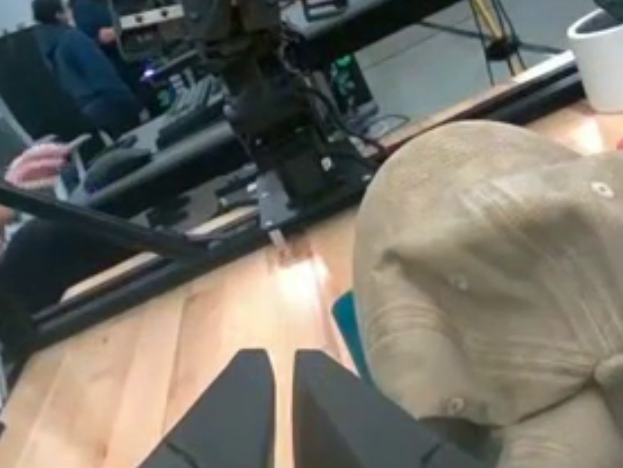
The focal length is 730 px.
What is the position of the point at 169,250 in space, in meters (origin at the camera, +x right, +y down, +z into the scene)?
(-0.152, 0.018, 0.765)

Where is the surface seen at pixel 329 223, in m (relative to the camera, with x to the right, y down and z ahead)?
(0.015, -0.010, 0.745)

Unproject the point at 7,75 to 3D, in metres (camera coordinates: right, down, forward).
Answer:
(-1.809, -0.947, 4.170)

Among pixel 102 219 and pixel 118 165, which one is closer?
pixel 102 219

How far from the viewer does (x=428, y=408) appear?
0.289m

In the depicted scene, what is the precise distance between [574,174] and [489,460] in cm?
11.8

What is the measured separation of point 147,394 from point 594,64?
47.7 cm

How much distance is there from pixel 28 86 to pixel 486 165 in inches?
169.81

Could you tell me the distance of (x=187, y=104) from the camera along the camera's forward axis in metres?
1.283

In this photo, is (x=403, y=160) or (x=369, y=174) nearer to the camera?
(x=403, y=160)

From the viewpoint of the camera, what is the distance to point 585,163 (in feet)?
1.028

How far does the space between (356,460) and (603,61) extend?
659 millimetres

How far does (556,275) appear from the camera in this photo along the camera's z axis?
0.297 metres

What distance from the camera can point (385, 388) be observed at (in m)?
0.302

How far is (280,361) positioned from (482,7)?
108.3cm

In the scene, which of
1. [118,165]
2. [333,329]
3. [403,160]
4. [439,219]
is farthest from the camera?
[118,165]

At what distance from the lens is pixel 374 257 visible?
34.4cm

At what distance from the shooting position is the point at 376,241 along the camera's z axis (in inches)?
14.09

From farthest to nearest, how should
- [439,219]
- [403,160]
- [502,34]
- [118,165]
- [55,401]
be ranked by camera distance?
[502,34] > [118,165] > [55,401] > [403,160] > [439,219]

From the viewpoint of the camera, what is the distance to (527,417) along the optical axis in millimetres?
297

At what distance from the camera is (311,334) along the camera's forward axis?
55.1 cm

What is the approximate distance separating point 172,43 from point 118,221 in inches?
8.54

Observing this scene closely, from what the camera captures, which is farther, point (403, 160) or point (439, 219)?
point (403, 160)
